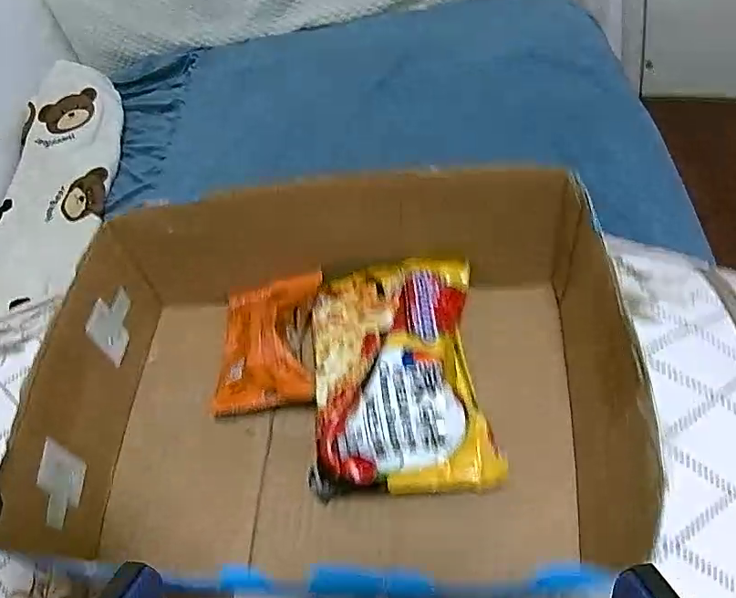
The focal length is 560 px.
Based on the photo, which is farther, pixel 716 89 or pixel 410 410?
pixel 716 89

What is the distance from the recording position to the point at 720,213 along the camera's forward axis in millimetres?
1343

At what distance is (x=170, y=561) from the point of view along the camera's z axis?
1.026ft

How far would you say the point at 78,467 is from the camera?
32.5 centimetres

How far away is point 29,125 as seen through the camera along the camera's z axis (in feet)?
4.208

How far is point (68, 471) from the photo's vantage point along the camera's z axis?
1.032ft

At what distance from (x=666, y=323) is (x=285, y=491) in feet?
0.947

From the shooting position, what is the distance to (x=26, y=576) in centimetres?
30.8

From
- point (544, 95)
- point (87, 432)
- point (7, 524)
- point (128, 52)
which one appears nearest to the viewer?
point (7, 524)

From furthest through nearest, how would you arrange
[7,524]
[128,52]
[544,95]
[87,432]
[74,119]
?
[128,52] → [74,119] → [544,95] → [87,432] → [7,524]

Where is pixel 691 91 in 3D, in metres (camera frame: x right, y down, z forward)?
(1.119, -0.794, 1.677)

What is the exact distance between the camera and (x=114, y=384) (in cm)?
37.7

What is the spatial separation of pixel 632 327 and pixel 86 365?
1.102 ft

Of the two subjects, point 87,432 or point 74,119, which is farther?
point 74,119

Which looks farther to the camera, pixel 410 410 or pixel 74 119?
pixel 74 119

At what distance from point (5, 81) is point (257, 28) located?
732mm

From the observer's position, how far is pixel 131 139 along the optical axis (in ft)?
4.410

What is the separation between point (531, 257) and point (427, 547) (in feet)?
0.679

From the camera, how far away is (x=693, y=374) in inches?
13.02

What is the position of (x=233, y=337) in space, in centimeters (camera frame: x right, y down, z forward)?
(-9.6, 2.6, 39.4)

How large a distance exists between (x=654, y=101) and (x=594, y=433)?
177.1cm

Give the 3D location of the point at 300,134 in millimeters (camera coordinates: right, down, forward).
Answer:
(-142, -352, 1159)

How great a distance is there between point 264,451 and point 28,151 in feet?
4.274
